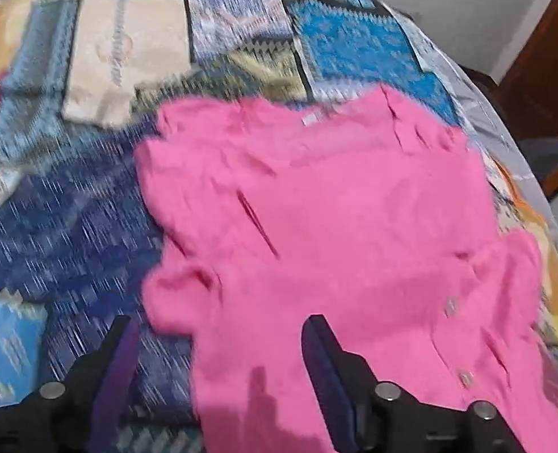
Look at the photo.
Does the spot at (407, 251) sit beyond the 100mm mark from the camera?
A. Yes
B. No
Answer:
A
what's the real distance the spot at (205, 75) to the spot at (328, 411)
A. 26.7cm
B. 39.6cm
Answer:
B
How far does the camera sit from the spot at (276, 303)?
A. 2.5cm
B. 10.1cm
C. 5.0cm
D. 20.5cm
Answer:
D
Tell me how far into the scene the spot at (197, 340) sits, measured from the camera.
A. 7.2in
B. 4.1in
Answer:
A
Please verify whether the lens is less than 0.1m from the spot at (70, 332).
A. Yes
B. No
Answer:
B
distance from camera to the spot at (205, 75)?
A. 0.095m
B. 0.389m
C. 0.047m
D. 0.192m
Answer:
B
